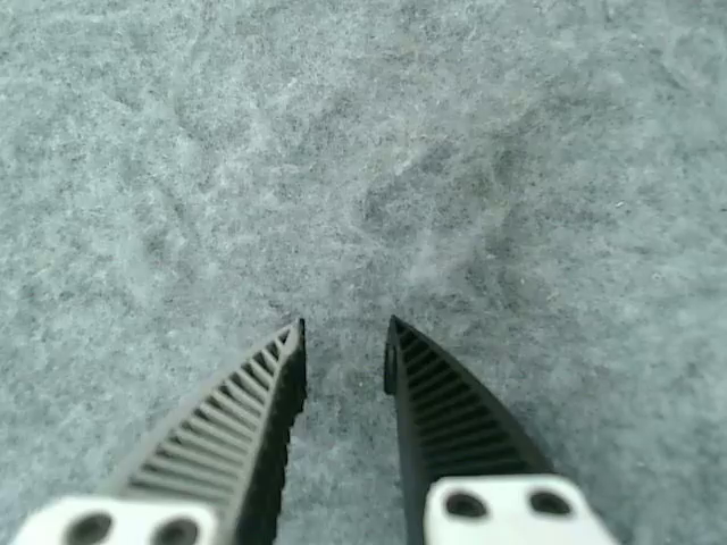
What depth does the camera see the surface at (237, 187) at, in inches? No need to be exact. 6
From this vantage point, how far off is the surface at (481, 338), in inches? No need to be exact. 6
Say how far the surface at (481, 338) is from the surface at (629, 226). Give it in inches. No need to be exact. 2
When you look at this picture and think about how far things are from the camera, which would you say is nearer, the surface at (479, 461) or the surface at (364, 228)? surface at (479, 461)
How far from the surface at (479, 461) is the surface at (364, 228), in inches? No need to be exact. 3
How far is the surface at (629, 226) from me, looking through this camera, in inches? No need to be exact. 6
